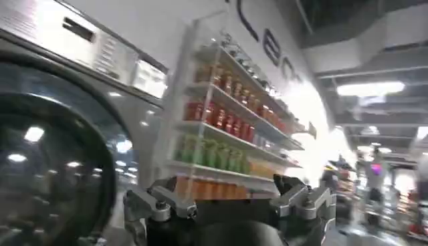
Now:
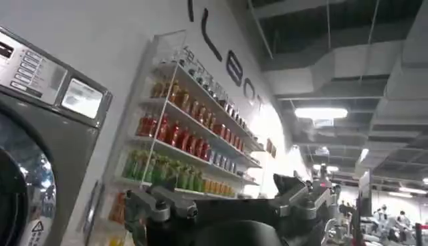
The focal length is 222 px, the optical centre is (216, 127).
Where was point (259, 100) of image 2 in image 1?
[299, 80]
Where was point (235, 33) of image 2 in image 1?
[270, 10]
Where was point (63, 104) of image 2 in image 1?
[135, 85]
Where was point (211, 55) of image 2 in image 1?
[248, 35]
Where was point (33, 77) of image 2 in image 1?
[111, 60]
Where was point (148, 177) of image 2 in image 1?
[199, 160]
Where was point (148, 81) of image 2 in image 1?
[190, 66]
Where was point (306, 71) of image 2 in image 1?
[351, 44]
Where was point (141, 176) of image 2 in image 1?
[192, 159]
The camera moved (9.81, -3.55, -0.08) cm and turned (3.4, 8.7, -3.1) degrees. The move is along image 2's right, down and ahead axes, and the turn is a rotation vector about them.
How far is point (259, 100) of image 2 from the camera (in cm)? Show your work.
Same point in image 1: (299, 80)
Lens distortion: small
Without the rotation = (299, 80) rotated by (-3.4, -8.7, 3.1) degrees = (264, 99)
Disparity in x = 264 - 259 = 5 px, too small to triangulate
Depth ≈ 470.0 cm
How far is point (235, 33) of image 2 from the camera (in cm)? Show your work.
Same point in image 1: (270, 10)
Lens distortion: small
Without the rotation = (270, 10) rotated by (-3.4, -8.7, 3.1) degrees = (240, 31)
Disparity in x = 240 - 235 = 5 px, too small to triangulate
Depth ≈ 354.5 cm
